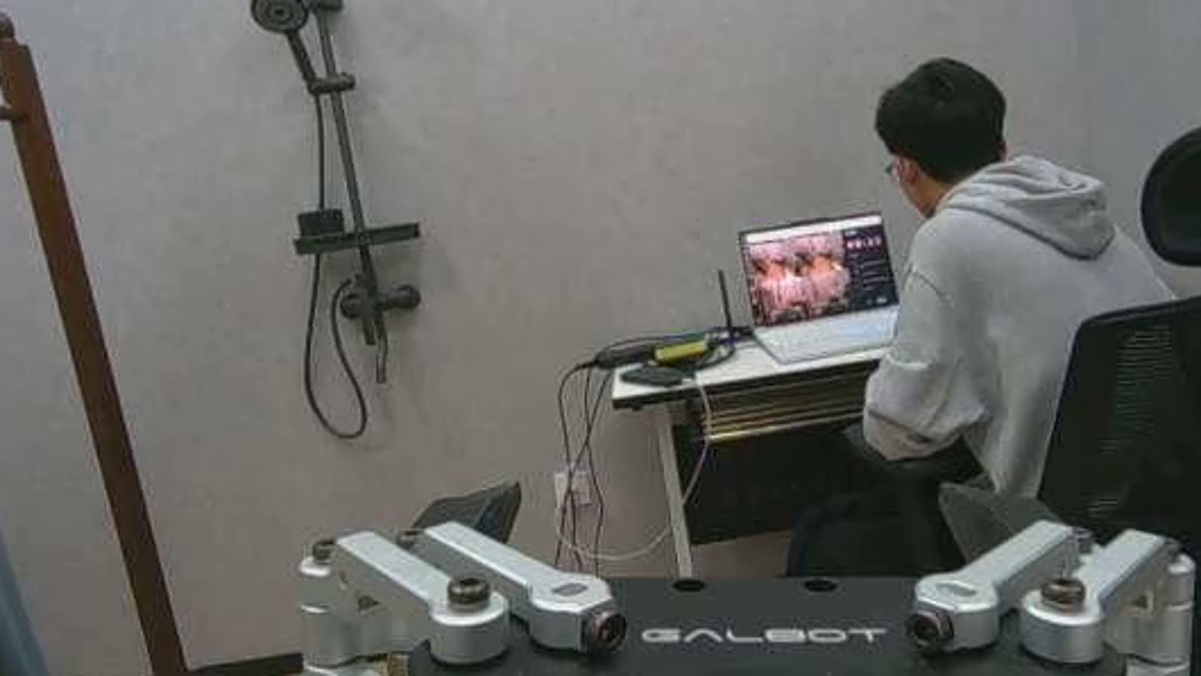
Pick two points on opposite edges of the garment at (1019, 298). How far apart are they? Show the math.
Physical size ≈ 47.0 cm
Endpoints: (910, 457), (1099, 184)
Apparent size = sqrt((1099 - 910)^2 + (457 - 184)^2) = 332 px
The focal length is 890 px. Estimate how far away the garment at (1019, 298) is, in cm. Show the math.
Depth = focal length * physical size / apparent size = 890 * 47.0 / 332 = 126.0 cm
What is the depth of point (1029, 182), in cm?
127.6
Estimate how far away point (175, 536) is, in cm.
229.1
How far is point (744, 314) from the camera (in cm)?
228.4
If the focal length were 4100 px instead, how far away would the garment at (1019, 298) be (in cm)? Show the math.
Depth = focal length * physical size / apparent size = 4100 * 47.0 / 332 = 580.4 cm
